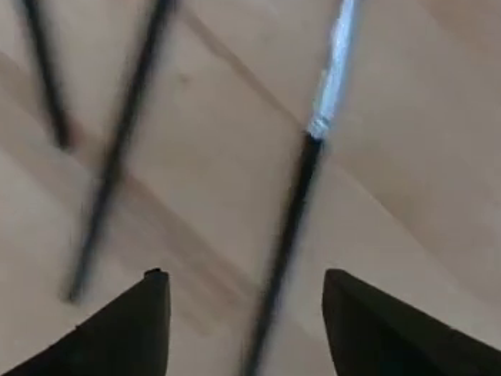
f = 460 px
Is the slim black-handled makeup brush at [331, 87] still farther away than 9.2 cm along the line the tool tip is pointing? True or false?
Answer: False
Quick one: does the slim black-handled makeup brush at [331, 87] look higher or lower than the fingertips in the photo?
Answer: In the photo, the slim black-handled makeup brush at [331, 87] appears higher than the fingertips.
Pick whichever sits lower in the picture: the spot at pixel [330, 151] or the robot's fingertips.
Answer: In the picture, the robot's fingertips appear lower than the spot at pixel [330, 151].
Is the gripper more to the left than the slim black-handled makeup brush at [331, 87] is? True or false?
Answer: True
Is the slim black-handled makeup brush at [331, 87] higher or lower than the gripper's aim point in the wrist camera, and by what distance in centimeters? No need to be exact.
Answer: It's 4 cm up.
